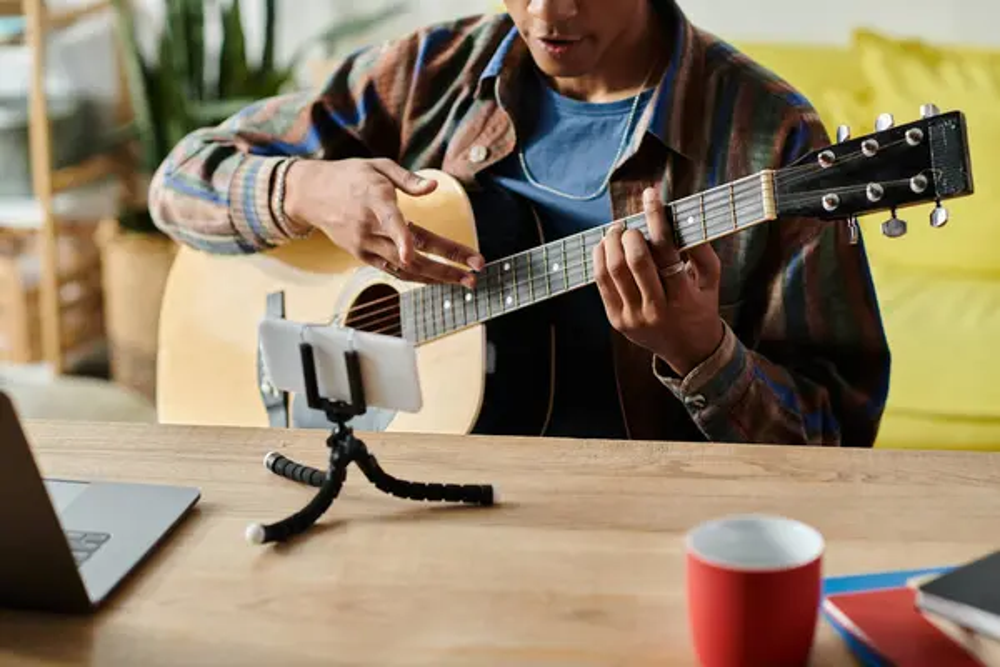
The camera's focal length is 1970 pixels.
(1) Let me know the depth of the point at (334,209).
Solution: The camera sees the point at (334,209) at a depth of 2.23m.
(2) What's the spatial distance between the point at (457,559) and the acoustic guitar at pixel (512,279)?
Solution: Straight-line distance, the point at (457,559) to the acoustic guitar at pixel (512,279): 0.52m.
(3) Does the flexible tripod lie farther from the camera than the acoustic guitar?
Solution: no
